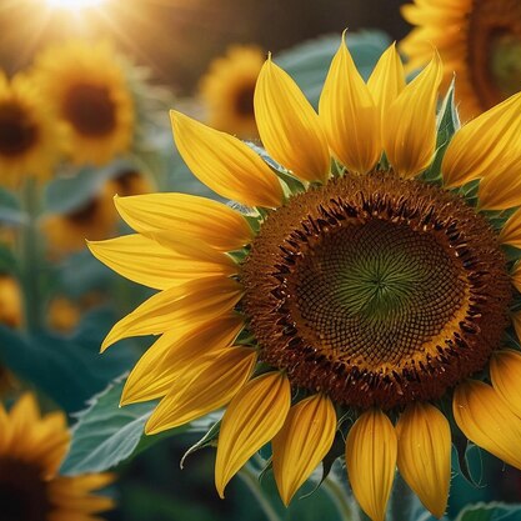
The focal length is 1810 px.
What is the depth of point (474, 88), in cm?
108.2
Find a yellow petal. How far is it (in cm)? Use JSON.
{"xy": [158, 261], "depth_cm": 77.9}
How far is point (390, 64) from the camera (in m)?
0.780
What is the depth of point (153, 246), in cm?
77.8
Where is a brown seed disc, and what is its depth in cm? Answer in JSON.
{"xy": [375, 290], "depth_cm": 81.1}
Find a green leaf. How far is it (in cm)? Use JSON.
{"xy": [114, 432], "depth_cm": 85.8}
